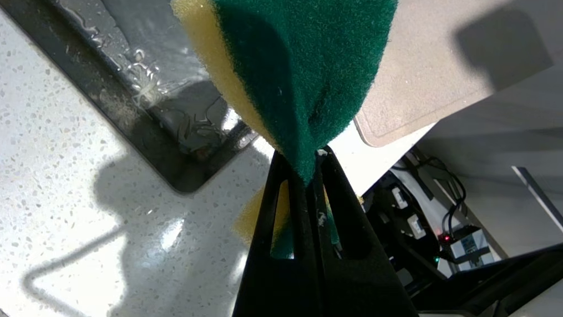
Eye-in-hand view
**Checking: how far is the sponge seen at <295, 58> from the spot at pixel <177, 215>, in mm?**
238 millimeters

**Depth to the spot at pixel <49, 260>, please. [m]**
0.273 meters

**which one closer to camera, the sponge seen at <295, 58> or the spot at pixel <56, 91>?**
The sponge seen at <295, 58>

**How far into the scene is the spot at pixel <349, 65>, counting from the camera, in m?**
0.085 meters

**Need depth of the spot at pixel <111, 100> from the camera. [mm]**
475 millimeters

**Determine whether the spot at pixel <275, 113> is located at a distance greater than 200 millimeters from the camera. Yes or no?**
No

